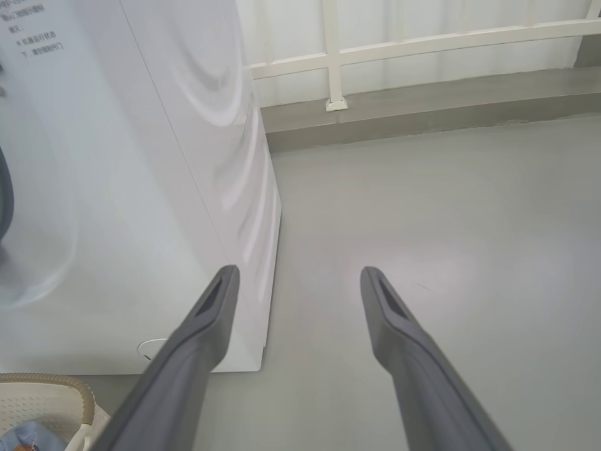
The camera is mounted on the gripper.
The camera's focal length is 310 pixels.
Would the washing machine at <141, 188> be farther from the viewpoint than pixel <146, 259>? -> No
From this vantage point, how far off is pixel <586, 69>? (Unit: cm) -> 106.1 cm
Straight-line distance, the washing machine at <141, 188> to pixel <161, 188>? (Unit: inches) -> 0.6 in
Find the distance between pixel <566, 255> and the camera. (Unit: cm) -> 55.8 cm
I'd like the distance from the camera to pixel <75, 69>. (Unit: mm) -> 188 mm
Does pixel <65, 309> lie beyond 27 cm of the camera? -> Yes
